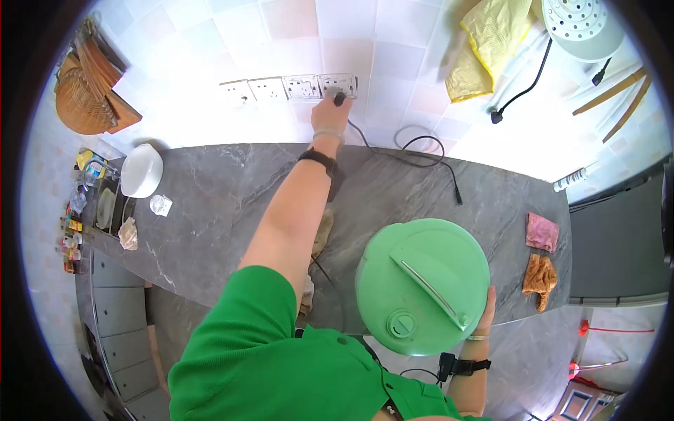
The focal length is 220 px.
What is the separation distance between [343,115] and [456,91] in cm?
23.6

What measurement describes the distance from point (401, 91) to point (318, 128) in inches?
8.41

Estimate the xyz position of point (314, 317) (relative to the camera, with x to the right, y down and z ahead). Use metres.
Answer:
(-0.106, 0.308, 0.582)

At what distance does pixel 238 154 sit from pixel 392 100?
577 mm

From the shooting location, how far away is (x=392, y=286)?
0.358 metres

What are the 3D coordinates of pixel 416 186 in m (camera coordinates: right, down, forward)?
(0.217, -0.088, 0.684)

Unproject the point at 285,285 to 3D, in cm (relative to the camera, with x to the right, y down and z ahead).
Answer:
(-6.9, 7.7, 21.2)

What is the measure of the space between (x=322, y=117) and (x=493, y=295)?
1.674 feet

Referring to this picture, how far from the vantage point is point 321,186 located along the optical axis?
351 mm

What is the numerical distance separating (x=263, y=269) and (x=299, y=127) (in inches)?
20.96

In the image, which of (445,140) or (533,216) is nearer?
(445,140)

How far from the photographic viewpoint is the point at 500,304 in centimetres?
60.0

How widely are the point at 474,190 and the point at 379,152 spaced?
1.236 feet

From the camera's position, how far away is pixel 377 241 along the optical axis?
38.9 cm

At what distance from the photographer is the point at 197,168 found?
0.699m

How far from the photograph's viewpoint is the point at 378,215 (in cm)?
65.9

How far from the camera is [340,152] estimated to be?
677 mm

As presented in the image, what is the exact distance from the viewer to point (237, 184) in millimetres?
678

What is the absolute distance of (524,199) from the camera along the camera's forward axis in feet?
2.300
